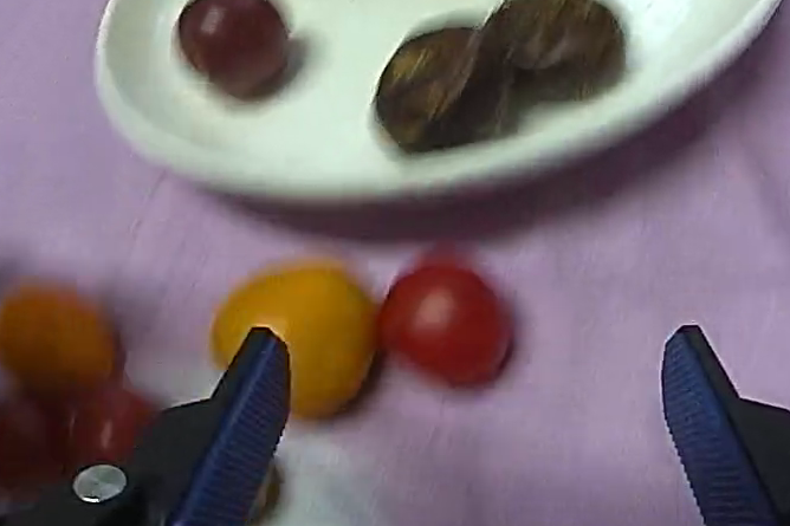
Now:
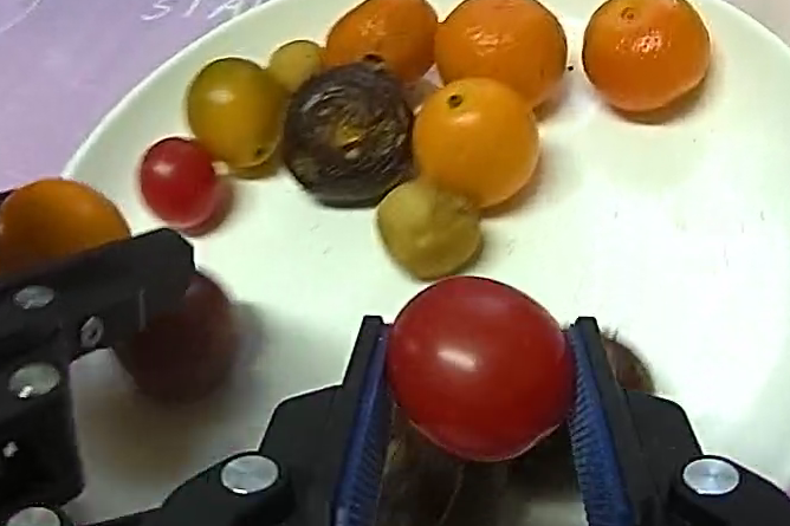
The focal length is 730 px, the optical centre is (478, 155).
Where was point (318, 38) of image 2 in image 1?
out of view
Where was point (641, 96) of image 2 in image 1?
out of view
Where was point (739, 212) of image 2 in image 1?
out of view
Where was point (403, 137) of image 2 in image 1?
out of view
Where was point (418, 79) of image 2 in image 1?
out of view
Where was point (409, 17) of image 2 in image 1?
out of view
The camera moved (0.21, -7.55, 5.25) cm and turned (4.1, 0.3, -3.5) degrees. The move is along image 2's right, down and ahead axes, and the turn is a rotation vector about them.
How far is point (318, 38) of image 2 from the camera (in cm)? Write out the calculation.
Match in image 1: out of view, so can't triangulate
Depth ≈ 28.6 cm
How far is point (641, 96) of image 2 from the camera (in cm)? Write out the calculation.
Match in image 1: out of view, so can't triangulate
Depth ≈ 23.5 cm
